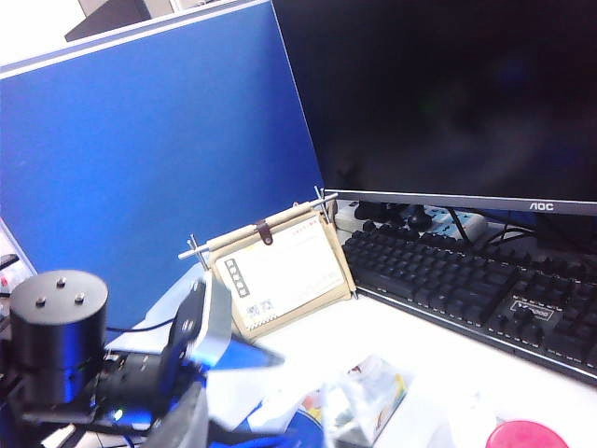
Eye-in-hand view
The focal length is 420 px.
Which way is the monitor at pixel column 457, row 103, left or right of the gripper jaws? right
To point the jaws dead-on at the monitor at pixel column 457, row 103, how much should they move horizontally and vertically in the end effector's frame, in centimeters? right: 16.8 centimeters, down: 5.0 centimeters
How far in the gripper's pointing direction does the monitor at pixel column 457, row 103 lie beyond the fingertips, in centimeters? 40.5 centimeters
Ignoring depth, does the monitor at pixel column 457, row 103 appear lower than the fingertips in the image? no
